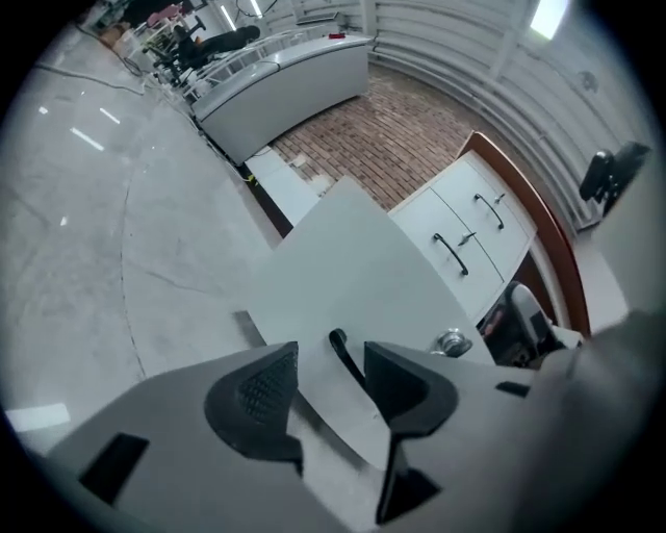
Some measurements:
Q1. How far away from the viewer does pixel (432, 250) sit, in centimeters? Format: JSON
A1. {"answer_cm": 30.9}

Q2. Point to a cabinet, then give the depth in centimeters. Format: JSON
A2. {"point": [468, 234], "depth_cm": 30.0}

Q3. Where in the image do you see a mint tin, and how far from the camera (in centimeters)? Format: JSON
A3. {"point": null, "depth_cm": null}

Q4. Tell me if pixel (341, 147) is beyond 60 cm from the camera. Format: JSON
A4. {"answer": true}

